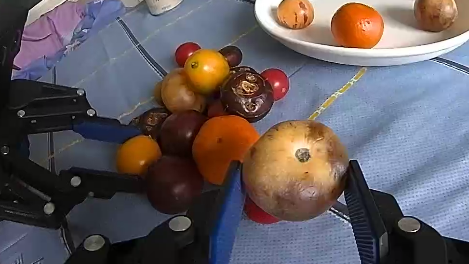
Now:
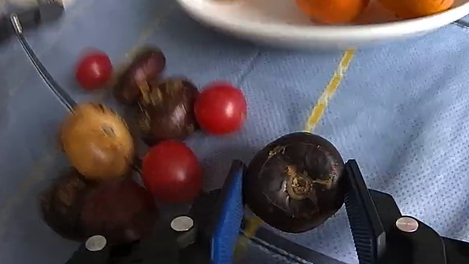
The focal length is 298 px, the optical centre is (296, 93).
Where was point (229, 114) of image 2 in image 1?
[276, 87]
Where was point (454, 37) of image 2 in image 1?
[438, 73]
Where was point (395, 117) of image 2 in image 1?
[378, 112]
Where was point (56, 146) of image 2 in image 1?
[146, 98]
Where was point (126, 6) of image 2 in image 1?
[219, 21]
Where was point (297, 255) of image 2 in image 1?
hidden
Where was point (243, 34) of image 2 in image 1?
[293, 46]
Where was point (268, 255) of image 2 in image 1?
hidden
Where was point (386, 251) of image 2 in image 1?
on the gripper
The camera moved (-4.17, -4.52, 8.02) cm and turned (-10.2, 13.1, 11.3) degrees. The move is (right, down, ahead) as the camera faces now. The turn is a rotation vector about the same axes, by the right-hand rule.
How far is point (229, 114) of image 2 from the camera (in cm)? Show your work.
In image 1: (276, 87)
Lens distortion: small
Without the rotation = (276, 87) rotated by (10.2, -13.1, -11.3) degrees = (198, 43)
Disparity in y = 43 - 114 = -71 px
Pixels from centre = 43 - 93 = -50 px
Depth = (focal length * move down - pixels from centre * move ahead) / disparity = (298 * (-4.52) - (-50) * 8.02) / (-71) = (-1346.96 - (-401)) / (-71) = -945.96 / (-71) = 13.3 cm
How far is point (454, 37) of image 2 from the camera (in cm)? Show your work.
In image 1: (438, 73)
Lens distortion: too large to triangulate
Depth by eye: about 17.0 cm
